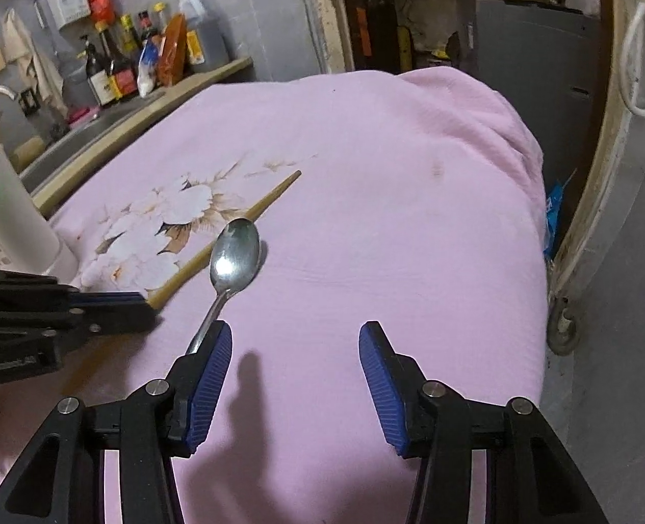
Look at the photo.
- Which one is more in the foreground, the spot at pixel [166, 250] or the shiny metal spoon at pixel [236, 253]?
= shiny metal spoon at pixel [236, 253]
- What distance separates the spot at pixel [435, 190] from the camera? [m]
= 0.192
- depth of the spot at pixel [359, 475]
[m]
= 0.096
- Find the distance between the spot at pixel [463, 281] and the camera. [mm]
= 145
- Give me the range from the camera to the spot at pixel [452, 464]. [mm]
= 55
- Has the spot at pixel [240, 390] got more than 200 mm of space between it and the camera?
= no
